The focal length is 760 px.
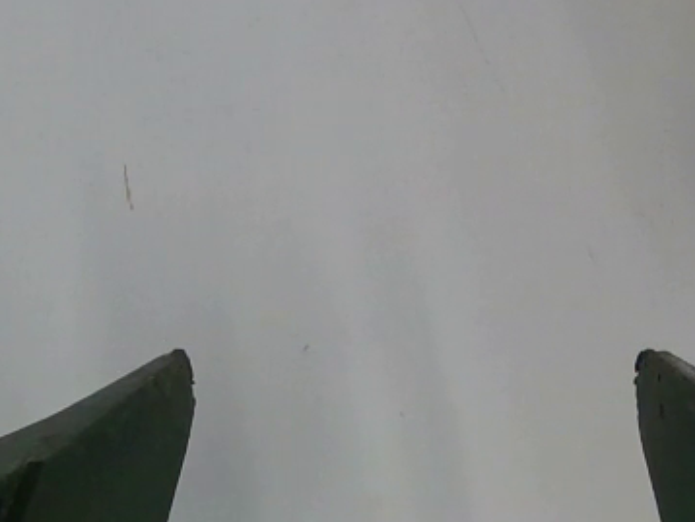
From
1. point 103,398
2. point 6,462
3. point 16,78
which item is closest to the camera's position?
point 6,462

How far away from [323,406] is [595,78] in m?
0.235

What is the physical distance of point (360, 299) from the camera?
0.375m

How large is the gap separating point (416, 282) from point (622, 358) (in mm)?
109

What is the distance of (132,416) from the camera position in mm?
124

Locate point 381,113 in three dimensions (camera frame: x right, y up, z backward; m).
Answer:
(0.019, 0.079, -0.409)

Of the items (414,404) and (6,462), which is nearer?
(6,462)

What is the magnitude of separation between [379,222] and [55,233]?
16.0cm

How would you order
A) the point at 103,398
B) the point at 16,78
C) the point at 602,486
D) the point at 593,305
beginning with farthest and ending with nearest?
the point at 16,78 > the point at 593,305 > the point at 602,486 > the point at 103,398

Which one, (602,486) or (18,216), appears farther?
(18,216)

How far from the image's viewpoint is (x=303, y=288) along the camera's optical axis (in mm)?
377

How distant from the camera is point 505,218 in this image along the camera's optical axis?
38.9cm

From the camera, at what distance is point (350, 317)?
373 millimetres

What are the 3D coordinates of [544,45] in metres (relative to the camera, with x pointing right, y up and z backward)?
(0.112, 0.122, -0.424)

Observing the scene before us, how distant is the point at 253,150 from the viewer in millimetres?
402

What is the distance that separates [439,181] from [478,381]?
0.107 meters

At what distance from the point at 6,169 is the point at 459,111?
23.4 centimetres

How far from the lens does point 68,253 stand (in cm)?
38.4

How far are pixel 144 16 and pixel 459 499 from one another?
30.4 cm

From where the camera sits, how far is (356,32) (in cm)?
42.6

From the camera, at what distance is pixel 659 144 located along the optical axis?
0.404 m

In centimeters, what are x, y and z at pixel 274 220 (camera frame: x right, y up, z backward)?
(-3.6, 2.0, -38.9)
